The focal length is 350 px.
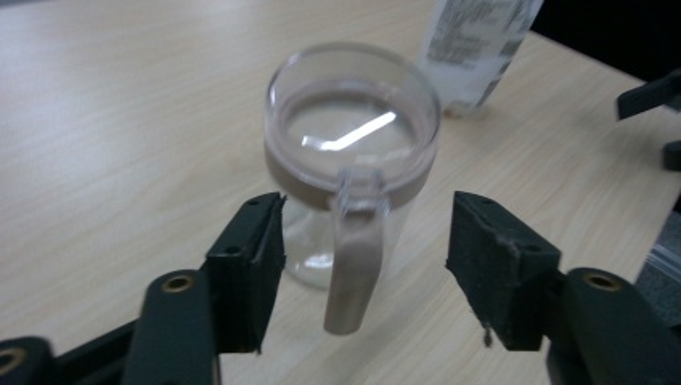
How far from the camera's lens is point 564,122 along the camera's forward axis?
340 mm

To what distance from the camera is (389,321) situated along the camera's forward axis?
0.196 metres

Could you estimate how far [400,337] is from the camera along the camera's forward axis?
0.625 feet

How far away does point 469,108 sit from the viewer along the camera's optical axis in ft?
1.022

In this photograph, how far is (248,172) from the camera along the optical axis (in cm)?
25.6

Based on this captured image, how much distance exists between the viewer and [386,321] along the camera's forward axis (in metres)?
0.196

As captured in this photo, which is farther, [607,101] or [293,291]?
[607,101]

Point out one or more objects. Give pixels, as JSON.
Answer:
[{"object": "mug", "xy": [354, 137]}]

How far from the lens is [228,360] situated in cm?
17.5

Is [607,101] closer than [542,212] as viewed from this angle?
No

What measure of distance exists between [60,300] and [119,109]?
0.549 ft

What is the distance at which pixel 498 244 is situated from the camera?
0.253 feet

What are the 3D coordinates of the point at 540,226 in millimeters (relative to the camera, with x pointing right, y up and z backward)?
(147, -26, -253)

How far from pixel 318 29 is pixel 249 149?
8.91 inches

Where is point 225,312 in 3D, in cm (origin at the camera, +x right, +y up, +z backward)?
(-2.4, -2.6, -7.4)

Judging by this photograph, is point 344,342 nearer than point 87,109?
Yes

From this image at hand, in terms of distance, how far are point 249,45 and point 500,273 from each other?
1.225ft

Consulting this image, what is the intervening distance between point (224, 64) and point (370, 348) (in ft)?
0.976
